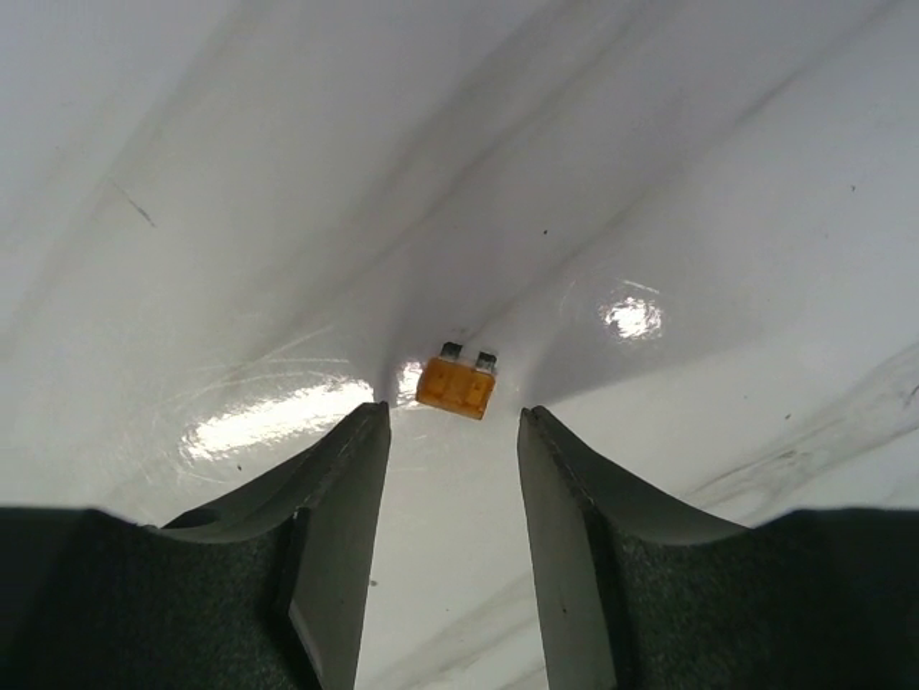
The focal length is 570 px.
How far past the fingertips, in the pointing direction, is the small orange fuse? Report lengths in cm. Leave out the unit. 0.6
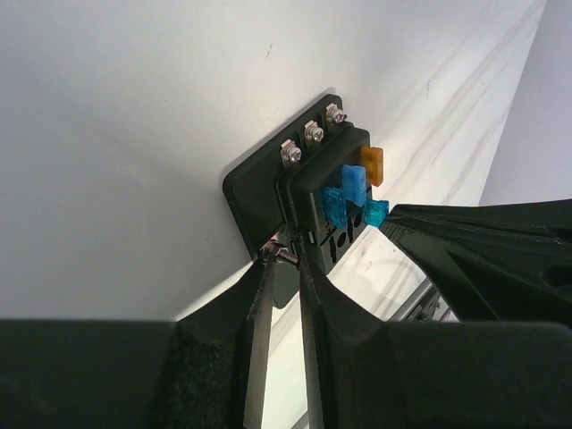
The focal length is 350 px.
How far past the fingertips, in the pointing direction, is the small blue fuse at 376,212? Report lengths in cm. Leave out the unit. 3.1
